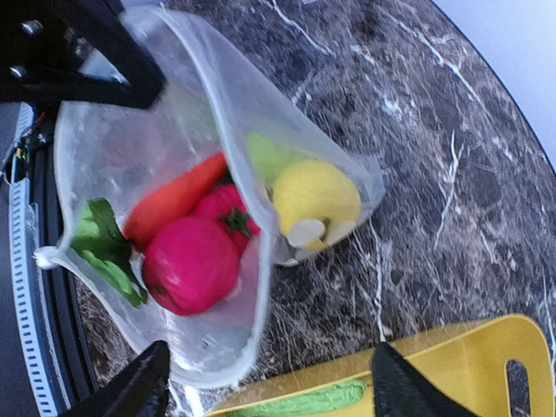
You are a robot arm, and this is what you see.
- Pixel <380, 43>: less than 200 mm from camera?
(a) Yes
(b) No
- b
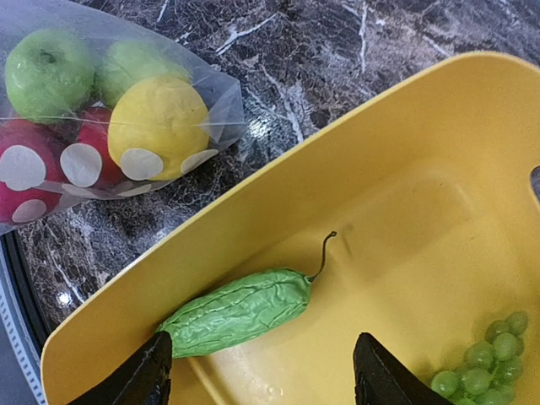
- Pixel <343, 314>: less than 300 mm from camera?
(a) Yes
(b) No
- a
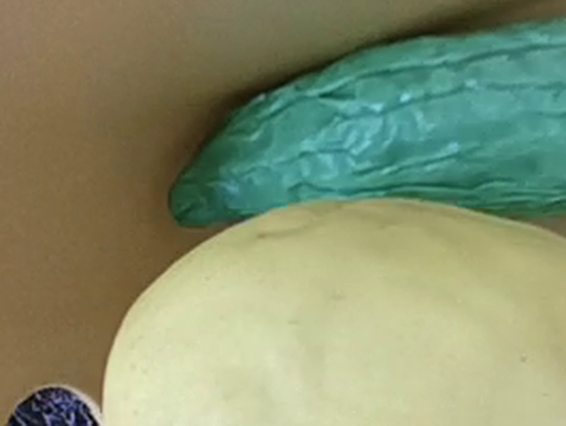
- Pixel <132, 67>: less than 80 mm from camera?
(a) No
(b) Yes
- a
